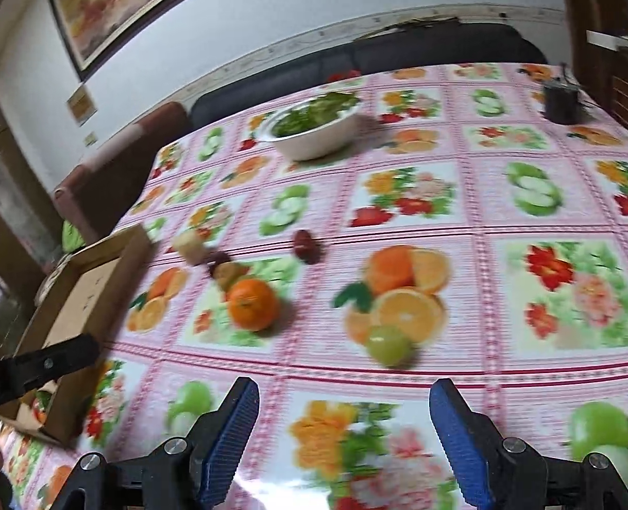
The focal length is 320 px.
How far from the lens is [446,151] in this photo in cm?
32.0

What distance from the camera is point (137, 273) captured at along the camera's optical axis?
369 mm

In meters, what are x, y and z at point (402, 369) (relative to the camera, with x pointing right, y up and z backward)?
(0.047, -0.061, -0.159)

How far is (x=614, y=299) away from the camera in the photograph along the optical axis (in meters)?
0.129

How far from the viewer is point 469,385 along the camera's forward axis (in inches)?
5.37

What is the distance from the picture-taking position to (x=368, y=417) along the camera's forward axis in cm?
14.4

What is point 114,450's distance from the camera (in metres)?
0.175

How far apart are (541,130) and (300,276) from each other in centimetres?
34.8

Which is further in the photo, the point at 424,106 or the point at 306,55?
the point at 306,55

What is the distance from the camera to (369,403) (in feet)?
0.492

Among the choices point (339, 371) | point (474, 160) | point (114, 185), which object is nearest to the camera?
point (339, 371)

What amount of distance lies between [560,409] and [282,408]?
0.151 meters

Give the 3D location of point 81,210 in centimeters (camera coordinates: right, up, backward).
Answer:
(-105.4, 24.2, -115.1)

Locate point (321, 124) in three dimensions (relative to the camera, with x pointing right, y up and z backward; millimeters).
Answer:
(7, 173, -395)

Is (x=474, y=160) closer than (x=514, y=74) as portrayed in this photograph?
Yes

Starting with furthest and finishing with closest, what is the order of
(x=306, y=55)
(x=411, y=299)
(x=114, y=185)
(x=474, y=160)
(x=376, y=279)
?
(x=306, y=55), (x=114, y=185), (x=474, y=160), (x=376, y=279), (x=411, y=299)

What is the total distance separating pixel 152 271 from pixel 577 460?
0.423m

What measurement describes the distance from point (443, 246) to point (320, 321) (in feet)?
0.342

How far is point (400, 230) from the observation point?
0.247 metres

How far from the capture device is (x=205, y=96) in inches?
63.73

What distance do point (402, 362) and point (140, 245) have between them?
36.7 cm

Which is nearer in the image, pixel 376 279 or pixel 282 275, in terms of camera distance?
pixel 376 279

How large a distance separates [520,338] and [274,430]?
0.482 feet
